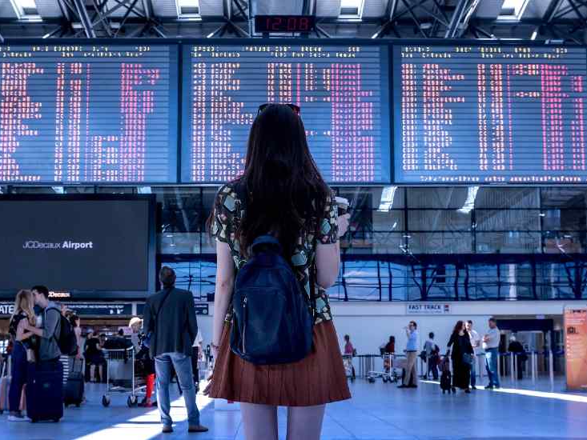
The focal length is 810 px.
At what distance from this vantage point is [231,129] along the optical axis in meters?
12.4

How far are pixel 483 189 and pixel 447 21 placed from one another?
31.2ft

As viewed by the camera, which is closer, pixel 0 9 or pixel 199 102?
pixel 199 102

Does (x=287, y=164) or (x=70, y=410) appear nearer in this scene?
(x=287, y=164)

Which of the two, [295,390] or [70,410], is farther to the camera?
[70,410]

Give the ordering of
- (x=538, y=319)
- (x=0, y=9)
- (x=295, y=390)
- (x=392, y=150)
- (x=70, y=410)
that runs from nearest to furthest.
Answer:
(x=295, y=390), (x=70, y=410), (x=392, y=150), (x=0, y=9), (x=538, y=319)

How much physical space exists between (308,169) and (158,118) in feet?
34.3

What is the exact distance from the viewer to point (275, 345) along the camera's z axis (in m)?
2.07

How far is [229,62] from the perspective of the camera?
41.4ft

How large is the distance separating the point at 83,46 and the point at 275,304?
11.5 metres

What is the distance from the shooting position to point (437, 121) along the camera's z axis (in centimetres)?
1252

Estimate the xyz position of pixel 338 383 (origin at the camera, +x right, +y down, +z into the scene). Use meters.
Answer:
(0.12, 0.45, 2.24)

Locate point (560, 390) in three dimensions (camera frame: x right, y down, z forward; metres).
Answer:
(5.14, 3.28, 15.64)

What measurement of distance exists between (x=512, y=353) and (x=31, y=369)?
1594cm

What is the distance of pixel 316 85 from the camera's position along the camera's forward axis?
41.2 ft

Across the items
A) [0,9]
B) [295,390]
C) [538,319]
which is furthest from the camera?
[538,319]

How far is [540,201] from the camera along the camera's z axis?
30.1 m

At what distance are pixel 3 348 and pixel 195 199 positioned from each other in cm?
851

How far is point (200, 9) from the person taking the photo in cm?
2430

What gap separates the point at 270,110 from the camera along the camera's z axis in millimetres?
2441

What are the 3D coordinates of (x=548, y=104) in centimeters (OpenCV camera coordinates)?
(397, -180, 1259)

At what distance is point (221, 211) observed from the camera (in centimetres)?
236

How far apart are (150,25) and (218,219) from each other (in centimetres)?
2287
